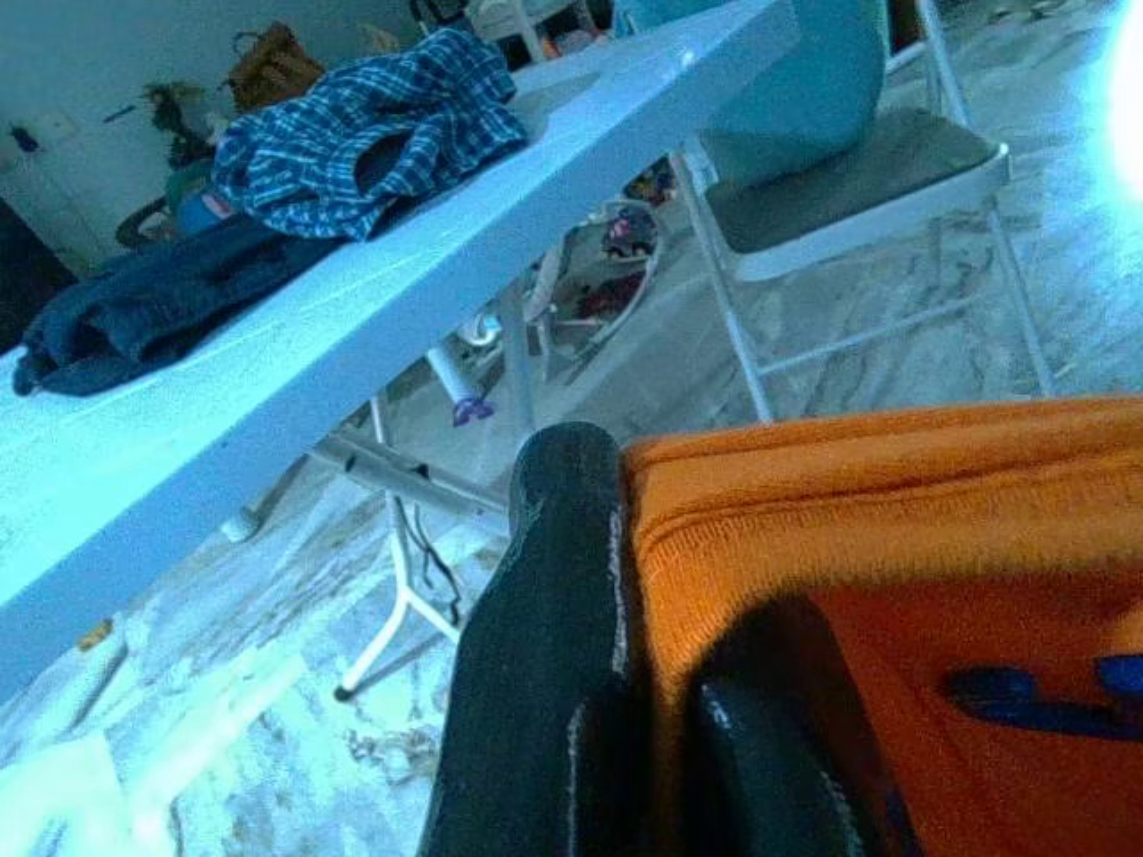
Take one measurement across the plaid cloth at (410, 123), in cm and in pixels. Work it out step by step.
Real size ≈ 24.6 cm
Edges: (242, 208), (508, 75)
Size in the image = √((508 - 242)² + (208 - 75)²) = 297 px
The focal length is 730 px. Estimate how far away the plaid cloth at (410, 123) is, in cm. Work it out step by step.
Depth = focal length × real size / size in the image = 730 × 24.6 / 297 = 60.5 cm
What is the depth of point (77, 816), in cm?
127.1
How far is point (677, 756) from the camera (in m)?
0.057
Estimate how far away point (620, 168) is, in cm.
52.5
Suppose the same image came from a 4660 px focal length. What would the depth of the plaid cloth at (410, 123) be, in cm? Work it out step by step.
Depth = focal length × real size / size in the image = 4660 × 24.6 / 297 = 386.0 cm
